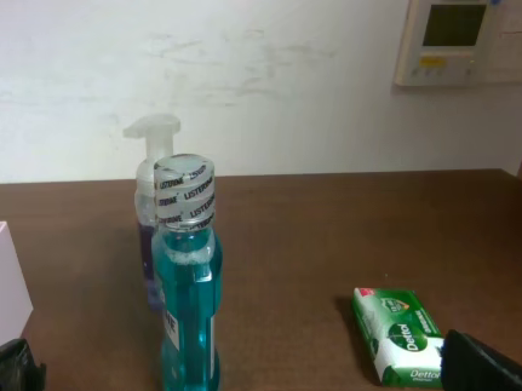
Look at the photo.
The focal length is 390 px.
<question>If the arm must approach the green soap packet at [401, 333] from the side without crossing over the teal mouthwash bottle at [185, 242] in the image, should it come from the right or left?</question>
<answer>right</answer>
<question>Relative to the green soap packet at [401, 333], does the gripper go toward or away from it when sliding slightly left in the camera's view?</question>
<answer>away from</answer>
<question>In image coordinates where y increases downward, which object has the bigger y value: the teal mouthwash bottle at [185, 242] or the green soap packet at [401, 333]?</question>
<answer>the green soap packet</answer>
